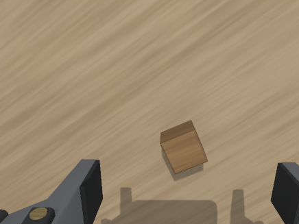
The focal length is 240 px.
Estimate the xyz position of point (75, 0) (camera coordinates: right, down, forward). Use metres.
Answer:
(-0.045, -0.069, 0.157)

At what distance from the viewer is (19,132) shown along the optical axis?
18.4 centimetres

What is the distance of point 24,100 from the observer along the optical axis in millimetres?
177

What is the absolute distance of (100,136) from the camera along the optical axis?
181mm

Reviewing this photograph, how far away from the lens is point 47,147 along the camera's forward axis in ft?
0.609

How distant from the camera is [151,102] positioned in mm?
171

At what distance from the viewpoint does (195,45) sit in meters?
0.159

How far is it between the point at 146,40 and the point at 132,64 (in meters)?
0.018

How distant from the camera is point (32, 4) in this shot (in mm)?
160

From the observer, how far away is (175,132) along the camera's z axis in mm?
162

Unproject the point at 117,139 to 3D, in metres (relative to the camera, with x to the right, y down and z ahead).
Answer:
(-0.023, 0.021, 0.181)

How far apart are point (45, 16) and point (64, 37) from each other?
0.017 meters

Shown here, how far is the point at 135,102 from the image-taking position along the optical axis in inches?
6.78

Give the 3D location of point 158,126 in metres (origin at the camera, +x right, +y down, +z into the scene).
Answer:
(0.007, 0.011, 0.176)
